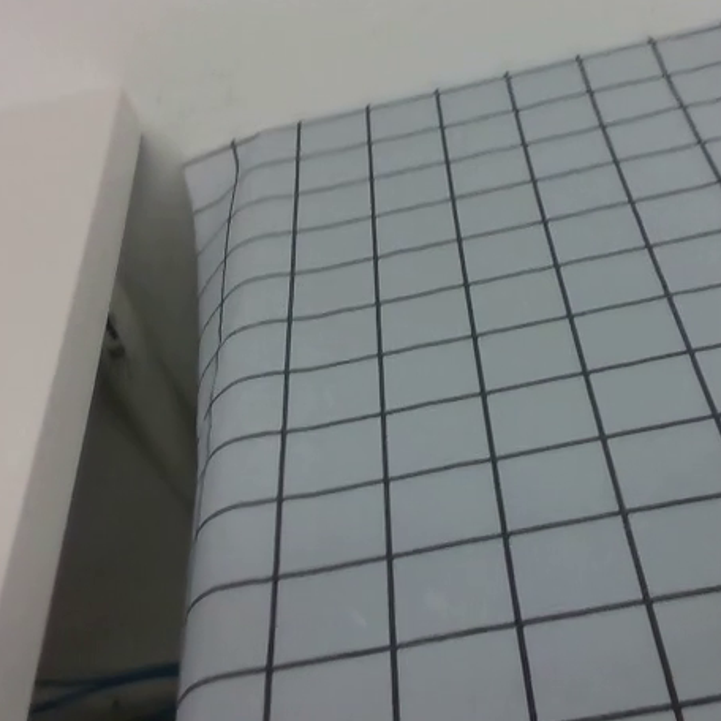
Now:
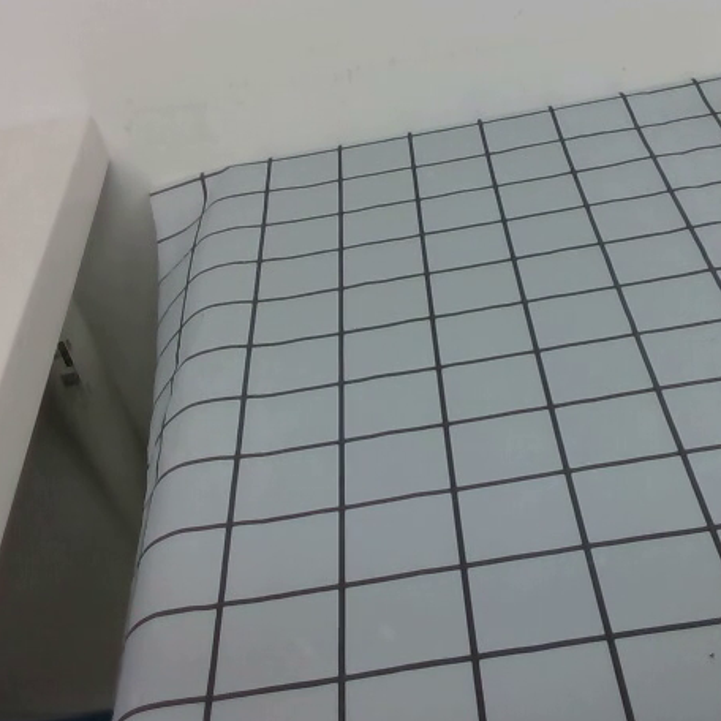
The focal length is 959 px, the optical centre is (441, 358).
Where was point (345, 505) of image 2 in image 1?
[389, 477]
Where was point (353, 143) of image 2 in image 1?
[380, 103]
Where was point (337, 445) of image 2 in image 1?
[379, 417]
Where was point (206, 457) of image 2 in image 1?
[254, 433]
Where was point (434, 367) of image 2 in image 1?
[469, 336]
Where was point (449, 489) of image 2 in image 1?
[489, 458]
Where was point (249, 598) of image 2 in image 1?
[302, 571]
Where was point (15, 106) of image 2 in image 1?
[46, 85]
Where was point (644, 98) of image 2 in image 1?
[673, 44]
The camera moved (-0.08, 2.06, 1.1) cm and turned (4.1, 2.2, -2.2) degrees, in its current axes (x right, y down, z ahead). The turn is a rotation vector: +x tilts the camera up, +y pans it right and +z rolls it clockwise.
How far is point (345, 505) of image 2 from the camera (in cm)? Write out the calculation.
Same point in image 1: (389, 477)
Lens distortion: small
Without the rotation = (389, 477) rotated by (-4.1, -2.2, 2.2) degrees = (345, 545)
Parallax in y = 545 - 505 = 40 px
Pixels from centre = 545 - 358 = 187 px
Depth = (focal length · move down - pixels from centre · move ahead) / parallax = (959 · 2.06 - 187 · 1.1) / 40 = (1975.54 - 205.7) / 40 = 1769.84 / 40 = 44.2 cm
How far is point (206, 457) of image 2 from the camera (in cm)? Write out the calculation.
Same point in image 1: (254, 433)
Lens distortion: small
Without the rotation = (254, 433) rotated by (-4.1, -2.2, 2.2) degrees = (210, 495)
Parallax in y = 495 - 457 = 38 px
Pixels from centre = 495 - 358 = 137 px
Depth = (focal length · move down - pixels from centre · move ahead) / parallax = (959 · 2.06 - 137 · 1.1) / 38 = (1975.54 - 150.7) / 38 = 1824.84 / 38 = 48.0 cm
